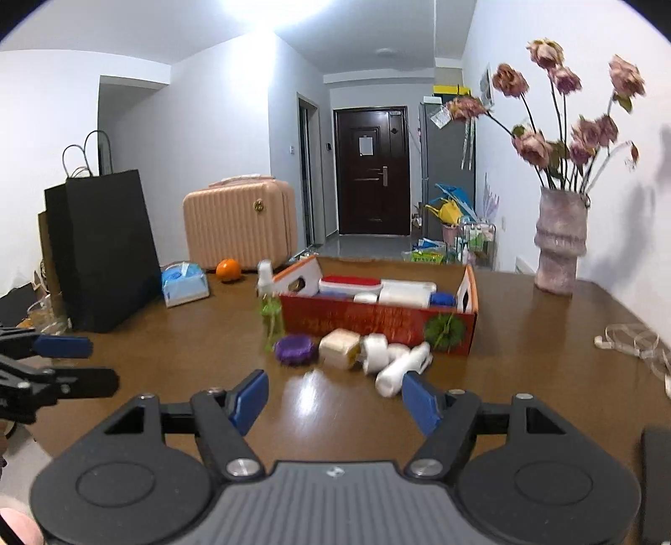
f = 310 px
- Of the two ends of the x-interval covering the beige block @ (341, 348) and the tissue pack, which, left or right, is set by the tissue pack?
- Left.
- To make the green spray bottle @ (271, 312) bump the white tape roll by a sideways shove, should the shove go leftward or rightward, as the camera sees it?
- Rightward.
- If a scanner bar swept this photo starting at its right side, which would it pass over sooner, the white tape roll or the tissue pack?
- The white tape roll.
